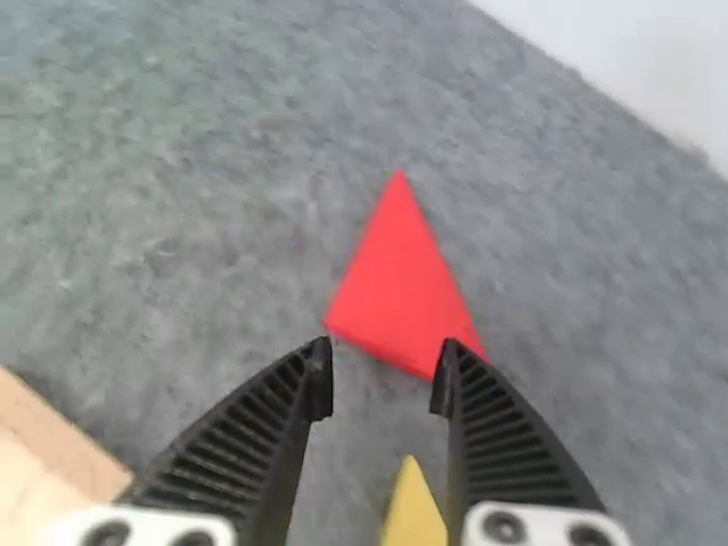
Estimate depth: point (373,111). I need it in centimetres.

21.8

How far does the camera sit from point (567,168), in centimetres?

22.7

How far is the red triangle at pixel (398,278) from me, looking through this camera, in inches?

7.5

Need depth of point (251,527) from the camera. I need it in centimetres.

7.5

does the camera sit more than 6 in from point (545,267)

Yes

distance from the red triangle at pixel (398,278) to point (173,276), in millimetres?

79

